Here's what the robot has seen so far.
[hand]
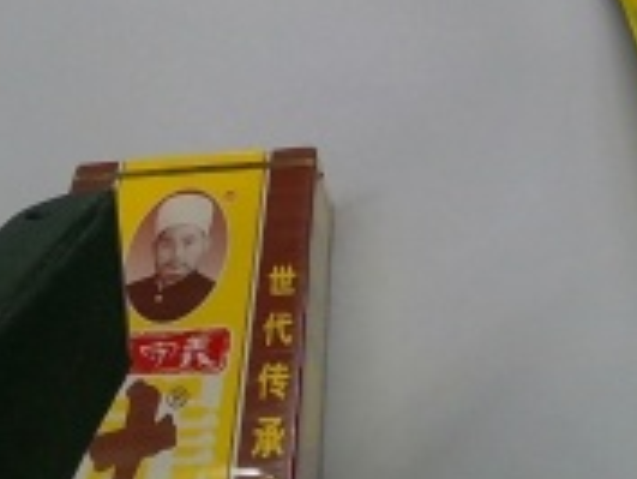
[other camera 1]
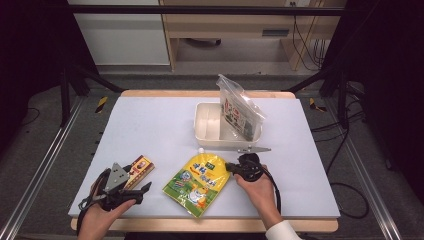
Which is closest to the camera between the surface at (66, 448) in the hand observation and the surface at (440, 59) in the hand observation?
surface at (66, 448) in the hand observation

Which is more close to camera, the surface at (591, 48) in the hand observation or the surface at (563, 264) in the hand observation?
surface at (563, 264) in the hand observation

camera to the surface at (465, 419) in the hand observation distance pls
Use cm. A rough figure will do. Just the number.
16

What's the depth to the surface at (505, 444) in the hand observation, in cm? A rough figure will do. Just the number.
16

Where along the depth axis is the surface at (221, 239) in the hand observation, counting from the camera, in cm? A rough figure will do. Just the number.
17

